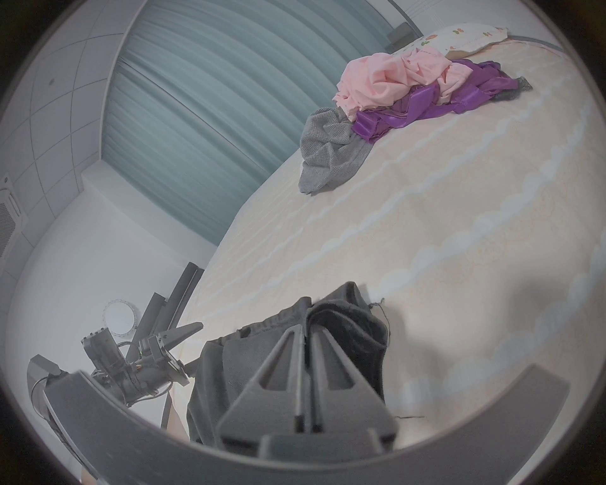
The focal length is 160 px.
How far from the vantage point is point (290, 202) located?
1.311ft

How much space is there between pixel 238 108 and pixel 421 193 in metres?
1.61

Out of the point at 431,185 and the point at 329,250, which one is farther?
the point at 329,250

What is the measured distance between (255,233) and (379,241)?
0.41m

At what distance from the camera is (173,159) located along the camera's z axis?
4.755 ft

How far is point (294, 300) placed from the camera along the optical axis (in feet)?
0.59

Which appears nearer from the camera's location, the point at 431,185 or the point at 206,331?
the point at 431,185

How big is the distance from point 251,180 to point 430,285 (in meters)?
1.80

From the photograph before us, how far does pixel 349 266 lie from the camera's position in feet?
0.50

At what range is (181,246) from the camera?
211.1 cm

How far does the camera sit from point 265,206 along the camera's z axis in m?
0.61

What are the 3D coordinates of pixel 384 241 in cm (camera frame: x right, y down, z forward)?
(7.3, -0.1, 13.7)

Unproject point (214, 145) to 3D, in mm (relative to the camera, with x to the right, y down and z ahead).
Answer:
(-872, -963, 1350)

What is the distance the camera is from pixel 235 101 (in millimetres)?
1051

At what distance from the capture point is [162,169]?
1.54m

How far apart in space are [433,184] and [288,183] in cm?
50.5

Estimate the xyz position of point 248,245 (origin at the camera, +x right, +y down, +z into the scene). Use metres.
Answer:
(-0.159, 0.006, 0.468)

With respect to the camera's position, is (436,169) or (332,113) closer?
(436,169)

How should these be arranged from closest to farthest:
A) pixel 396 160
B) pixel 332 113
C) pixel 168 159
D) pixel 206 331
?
pixel 396 160 → pixel 332 113 → pixel 206 331 → pixel 168 159

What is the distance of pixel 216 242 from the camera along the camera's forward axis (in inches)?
96.80

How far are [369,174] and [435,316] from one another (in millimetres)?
199

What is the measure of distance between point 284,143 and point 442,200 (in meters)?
1.51

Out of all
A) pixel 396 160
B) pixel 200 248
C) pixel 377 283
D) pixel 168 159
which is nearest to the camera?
pixel 377 283
